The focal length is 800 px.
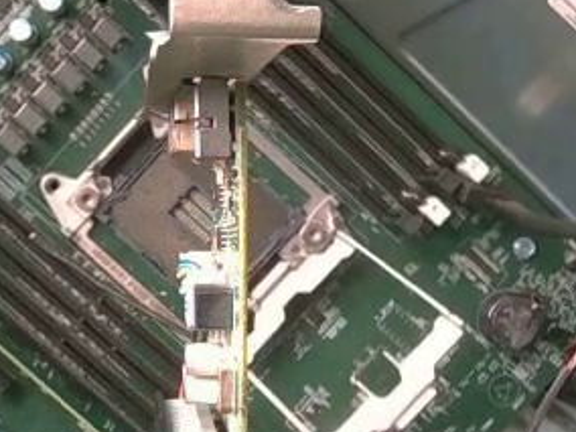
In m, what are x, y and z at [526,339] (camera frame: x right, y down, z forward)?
(0.088, 0.047, 0.316)

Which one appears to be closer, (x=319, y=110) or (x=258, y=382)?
(x=258, y=382)

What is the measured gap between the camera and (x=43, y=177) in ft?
0.929

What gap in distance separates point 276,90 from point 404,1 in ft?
0.183

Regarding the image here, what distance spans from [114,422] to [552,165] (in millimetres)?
180

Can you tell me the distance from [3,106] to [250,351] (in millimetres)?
127

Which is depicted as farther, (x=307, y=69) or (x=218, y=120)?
(x=307, y=69)

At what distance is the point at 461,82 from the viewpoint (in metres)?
0.291

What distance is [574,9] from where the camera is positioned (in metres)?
0.209

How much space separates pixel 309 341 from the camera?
1.001ft

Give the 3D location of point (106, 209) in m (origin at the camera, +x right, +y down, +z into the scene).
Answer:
(-0.066, -0.002, 0.286)

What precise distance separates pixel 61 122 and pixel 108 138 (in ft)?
0.059

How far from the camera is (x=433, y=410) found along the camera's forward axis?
31.6cm

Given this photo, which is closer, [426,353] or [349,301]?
[426,353]

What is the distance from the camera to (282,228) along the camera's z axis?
30.0 centimetres

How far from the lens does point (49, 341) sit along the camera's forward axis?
283mm

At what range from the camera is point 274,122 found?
30.0 centimetres
